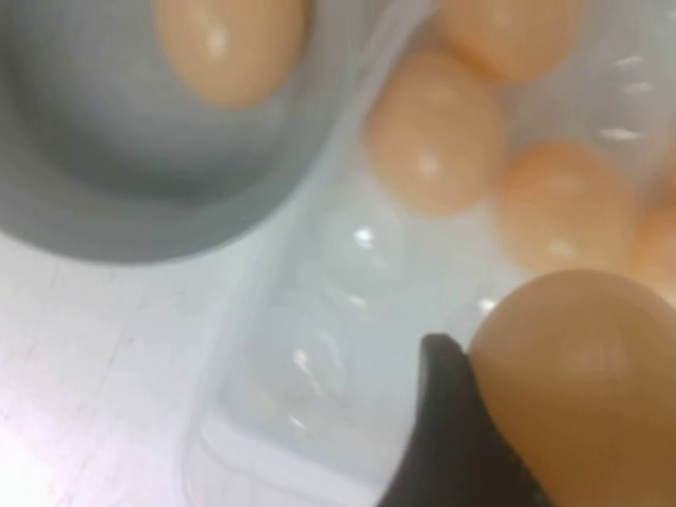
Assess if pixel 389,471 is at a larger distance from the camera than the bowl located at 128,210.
Yes.

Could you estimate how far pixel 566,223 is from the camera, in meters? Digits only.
0.217

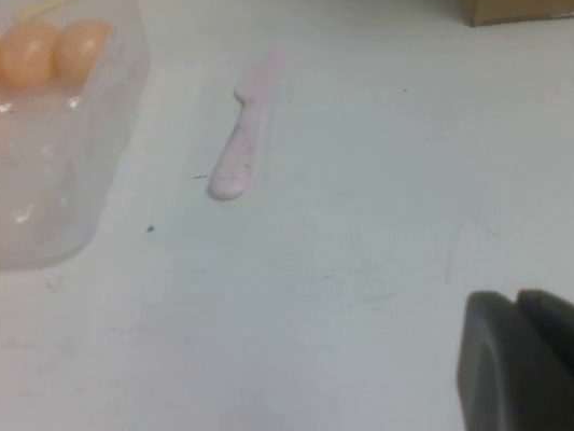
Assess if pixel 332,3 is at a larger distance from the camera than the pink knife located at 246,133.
Yes.

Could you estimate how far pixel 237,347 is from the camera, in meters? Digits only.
0.281

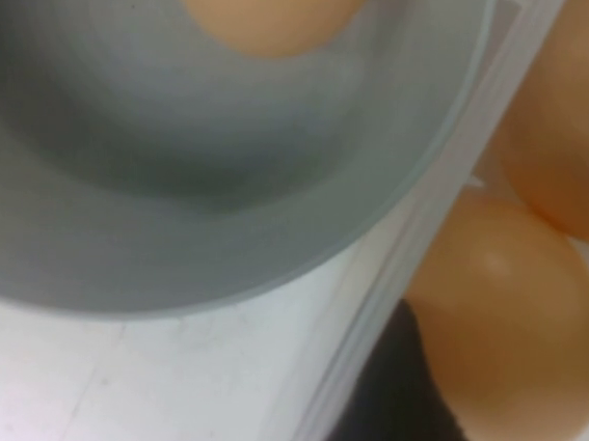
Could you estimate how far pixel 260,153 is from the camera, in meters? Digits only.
0.154

